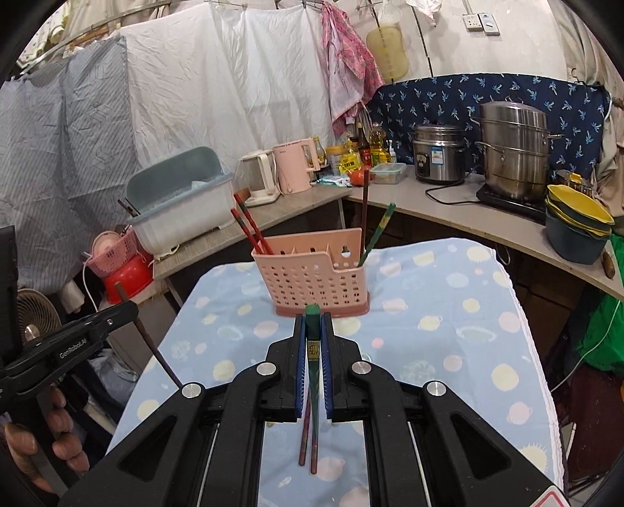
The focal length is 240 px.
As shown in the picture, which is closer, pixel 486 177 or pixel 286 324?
pixel 286 324

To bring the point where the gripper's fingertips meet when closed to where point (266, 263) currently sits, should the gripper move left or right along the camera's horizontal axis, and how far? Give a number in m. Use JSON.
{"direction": "left", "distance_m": 0.081}

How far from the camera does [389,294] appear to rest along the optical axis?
1.494ft

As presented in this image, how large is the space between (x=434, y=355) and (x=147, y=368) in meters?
0.55

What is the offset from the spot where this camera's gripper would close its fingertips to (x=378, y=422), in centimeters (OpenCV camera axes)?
(1.5, 0.4, -7.9)

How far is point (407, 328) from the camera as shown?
0.38 m

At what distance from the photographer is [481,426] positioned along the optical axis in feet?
0.14

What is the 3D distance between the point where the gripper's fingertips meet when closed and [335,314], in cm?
32.4

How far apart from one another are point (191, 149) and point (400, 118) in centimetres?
113.7

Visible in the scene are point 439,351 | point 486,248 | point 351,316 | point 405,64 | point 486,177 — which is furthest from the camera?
point 405,64

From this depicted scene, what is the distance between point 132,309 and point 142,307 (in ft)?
2.19

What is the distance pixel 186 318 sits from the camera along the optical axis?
52.7 centimetres

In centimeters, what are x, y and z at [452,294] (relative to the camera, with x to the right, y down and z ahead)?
(26.2, 6.0, 40.0)

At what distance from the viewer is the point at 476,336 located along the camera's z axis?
312 millimetres

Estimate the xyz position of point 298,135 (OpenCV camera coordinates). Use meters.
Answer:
(-0.079, -0.678, 1.169)

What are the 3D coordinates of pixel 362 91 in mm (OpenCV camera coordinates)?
(291, -1010, 1150)

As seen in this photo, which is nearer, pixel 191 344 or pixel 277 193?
pixel 191 344

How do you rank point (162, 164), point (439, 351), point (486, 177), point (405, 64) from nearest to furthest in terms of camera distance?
point (439, 351)
point (486, 177)
point (162, 164)
point (405, 64)

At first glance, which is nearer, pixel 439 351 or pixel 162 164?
pixel 439 351

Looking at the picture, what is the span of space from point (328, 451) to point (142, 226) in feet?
2.61

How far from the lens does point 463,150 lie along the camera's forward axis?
80.1 cm

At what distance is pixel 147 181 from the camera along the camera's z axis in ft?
2.37

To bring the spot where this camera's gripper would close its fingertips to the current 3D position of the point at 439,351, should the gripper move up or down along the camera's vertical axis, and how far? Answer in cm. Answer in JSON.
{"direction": "down", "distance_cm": 10.0}

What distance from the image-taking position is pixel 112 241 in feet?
2.19

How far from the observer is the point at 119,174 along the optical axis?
28.04 inches

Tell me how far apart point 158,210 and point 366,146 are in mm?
1085

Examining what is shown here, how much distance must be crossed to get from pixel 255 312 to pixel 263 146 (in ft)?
2.97
